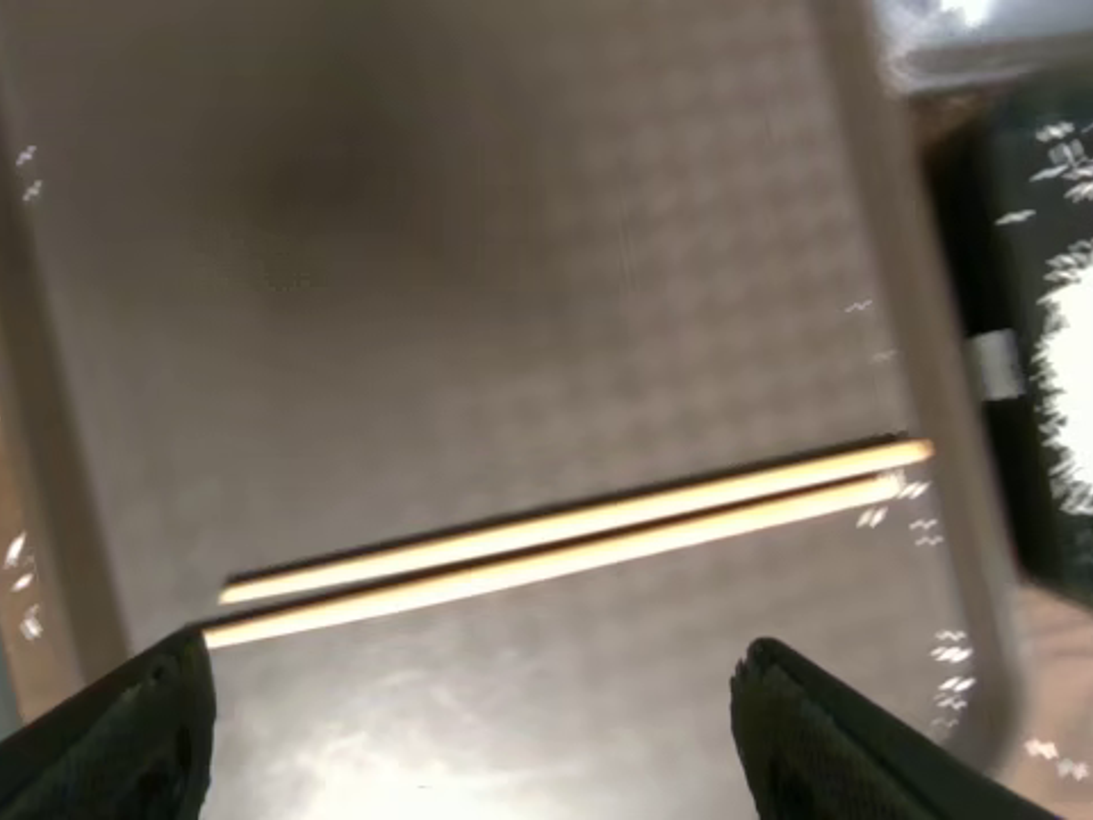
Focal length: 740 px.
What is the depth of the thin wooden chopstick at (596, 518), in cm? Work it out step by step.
True span ≈ 24.8 cm
Opposite edges: (219, 599), (929, 448)
Apparent span = √((929 - 219)² + (599 - 448)²) = 726 px
Distance = focal length · true span / apparent span = 740 · 24.8 / 726 = 25.3 cm
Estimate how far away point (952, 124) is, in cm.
26.6
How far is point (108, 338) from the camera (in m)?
0.221
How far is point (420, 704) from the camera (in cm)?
23.3
